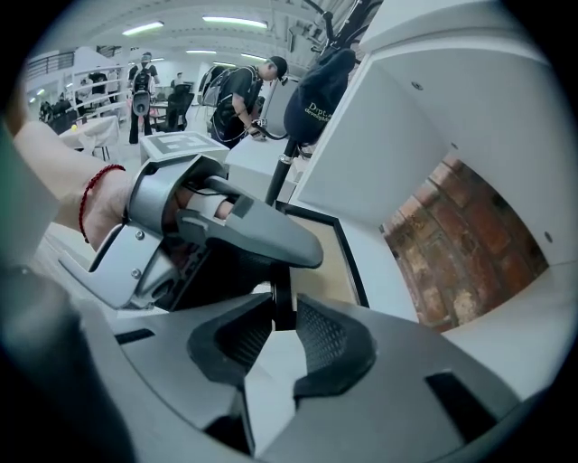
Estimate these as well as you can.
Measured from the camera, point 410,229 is 28.4 cm away.
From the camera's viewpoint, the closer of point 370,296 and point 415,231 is point 370,296.
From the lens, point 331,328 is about 6.4 cm away.
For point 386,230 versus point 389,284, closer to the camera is point 389,284.
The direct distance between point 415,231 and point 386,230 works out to 8.9 cm.
